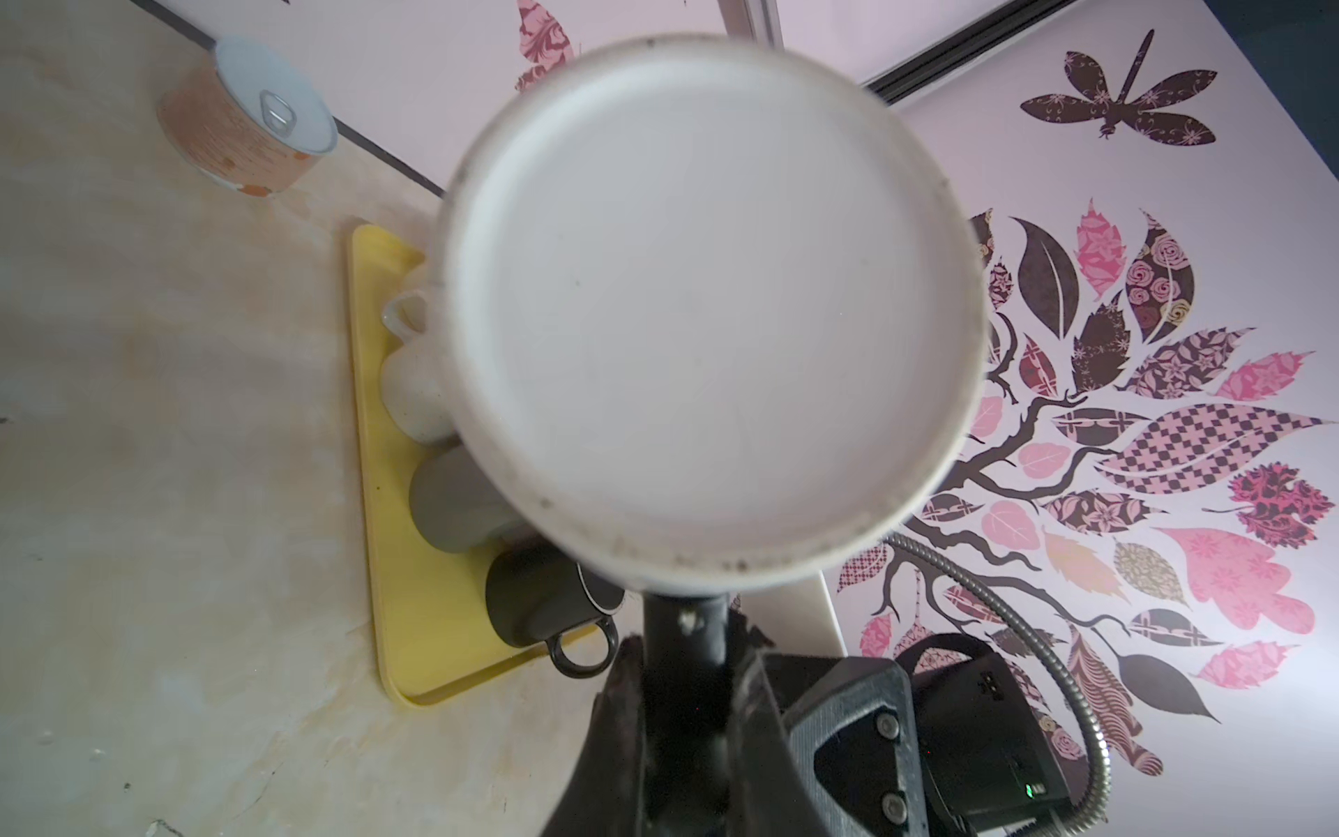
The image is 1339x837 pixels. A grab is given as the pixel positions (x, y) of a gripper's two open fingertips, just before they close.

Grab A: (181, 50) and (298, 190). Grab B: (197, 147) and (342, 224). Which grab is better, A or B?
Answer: A

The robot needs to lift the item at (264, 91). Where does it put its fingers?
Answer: [[180, 52], [318, 180]]

